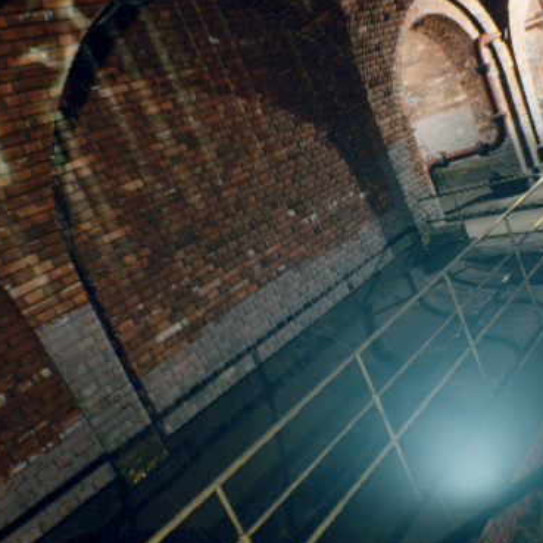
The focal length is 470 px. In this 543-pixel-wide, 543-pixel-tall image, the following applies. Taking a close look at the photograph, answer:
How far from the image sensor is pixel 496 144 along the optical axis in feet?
29.7

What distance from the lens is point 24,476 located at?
164 inches

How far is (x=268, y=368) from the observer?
545 centimetres

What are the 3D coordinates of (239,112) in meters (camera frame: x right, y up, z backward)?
(-0.37, 1.90, -5.54)

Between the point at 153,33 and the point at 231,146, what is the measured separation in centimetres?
141

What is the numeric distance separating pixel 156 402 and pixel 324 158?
12.0 feet

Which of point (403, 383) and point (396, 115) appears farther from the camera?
point (396, 115)

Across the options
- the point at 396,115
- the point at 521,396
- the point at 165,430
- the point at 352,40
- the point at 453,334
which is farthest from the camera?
the point at 396,115

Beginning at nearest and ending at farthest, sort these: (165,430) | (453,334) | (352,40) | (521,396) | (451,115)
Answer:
1. (521,396)
2. (165,430)
3. (453,334)
4. (352,40)
5. (451,115)

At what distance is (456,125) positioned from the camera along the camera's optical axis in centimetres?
1087

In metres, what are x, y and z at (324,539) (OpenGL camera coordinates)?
(0.42, -2.02, -3.69)

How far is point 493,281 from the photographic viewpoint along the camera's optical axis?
6081 millimetres

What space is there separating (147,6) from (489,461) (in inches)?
219

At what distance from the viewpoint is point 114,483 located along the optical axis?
4.47m

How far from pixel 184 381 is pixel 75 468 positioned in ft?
3.84

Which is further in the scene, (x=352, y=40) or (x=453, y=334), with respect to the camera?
(x=352, y=40)

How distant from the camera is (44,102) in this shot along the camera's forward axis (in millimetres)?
3768

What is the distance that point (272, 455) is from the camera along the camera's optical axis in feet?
15.3

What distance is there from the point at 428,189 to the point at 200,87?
13.2 feet

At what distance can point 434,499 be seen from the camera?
358 centimetres

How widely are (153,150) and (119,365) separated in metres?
2.15

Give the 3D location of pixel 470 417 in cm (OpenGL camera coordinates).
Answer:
(178, -129, -413)
